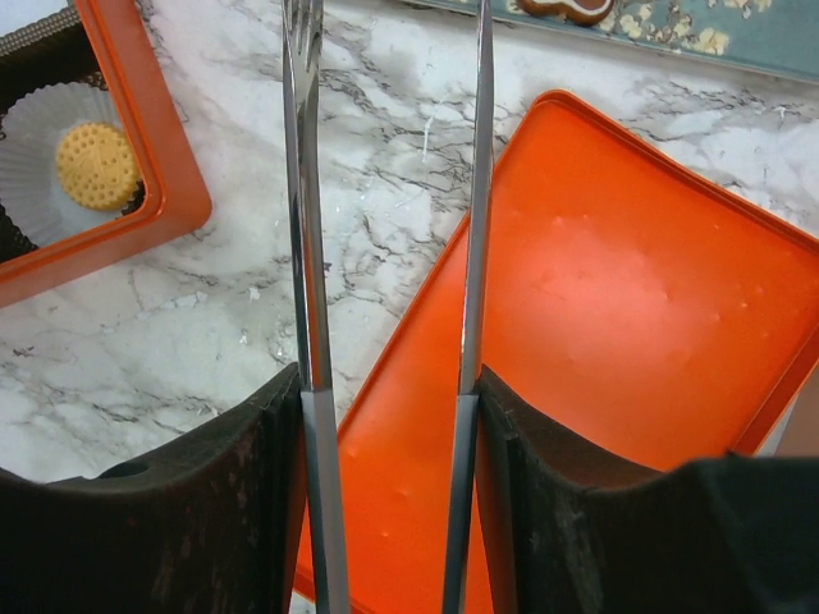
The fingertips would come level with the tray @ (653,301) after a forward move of 10 cm.
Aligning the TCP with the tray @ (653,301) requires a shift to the right.
